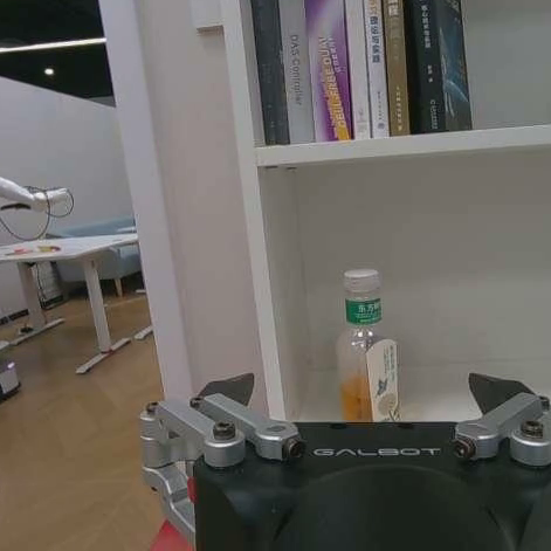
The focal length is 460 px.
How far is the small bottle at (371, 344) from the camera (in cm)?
54.1
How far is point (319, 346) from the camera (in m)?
0.76
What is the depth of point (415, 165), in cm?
68.3
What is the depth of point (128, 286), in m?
5.04
